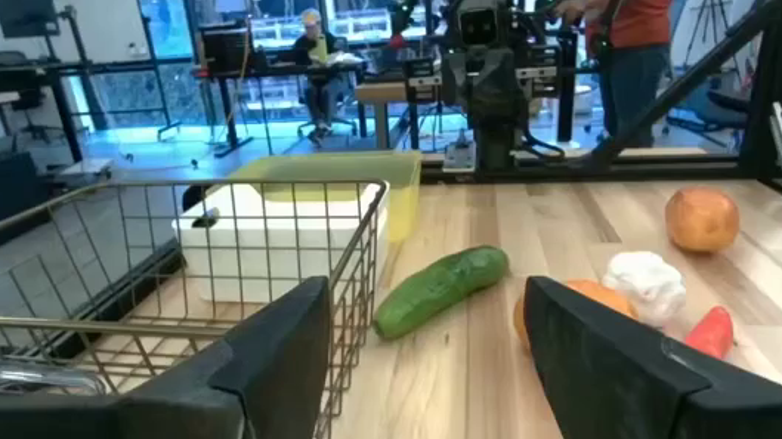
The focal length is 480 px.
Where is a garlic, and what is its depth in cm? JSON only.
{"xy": [642, 277], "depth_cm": 37.5}
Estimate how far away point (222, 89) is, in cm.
375.0
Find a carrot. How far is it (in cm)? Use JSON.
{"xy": [708, 339], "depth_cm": 33.0}
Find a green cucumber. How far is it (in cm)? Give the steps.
Location: (469, 271)
Endpoints: (427, 268), (449, 306)
Size in pixels = √((449 − 427)² + (306 − 268)²) = 44 px
Actual size ≈ 3.8 cm
Depth = focal length × actual size / size in pixels = 480 × 3.8 / 44 = 41.5 cm
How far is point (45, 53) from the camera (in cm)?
349.4
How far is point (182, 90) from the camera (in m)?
4.204
